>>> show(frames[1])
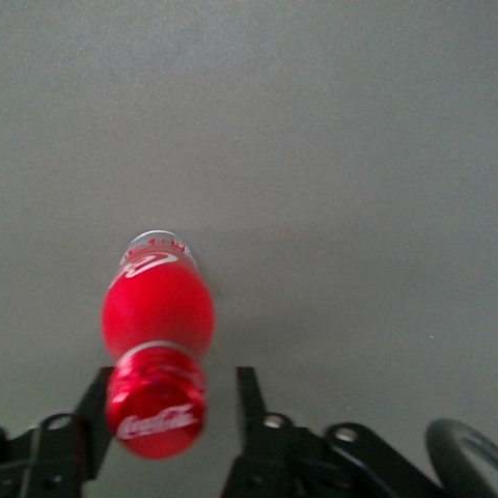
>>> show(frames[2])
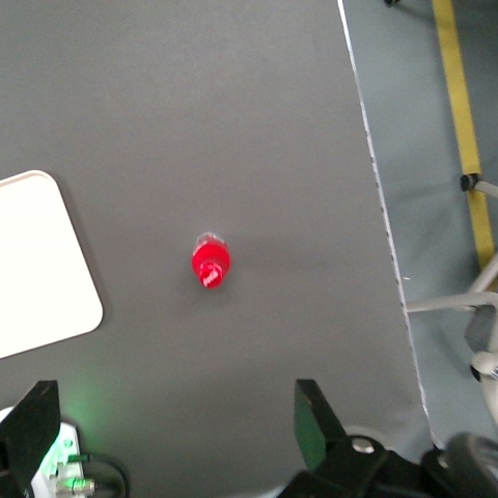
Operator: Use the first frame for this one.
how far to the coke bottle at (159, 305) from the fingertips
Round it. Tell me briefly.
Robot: Close to 3 cm.
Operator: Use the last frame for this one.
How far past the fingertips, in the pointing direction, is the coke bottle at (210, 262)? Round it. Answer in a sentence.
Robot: The coke bottle at (210, 262) is 32 cm ahead.
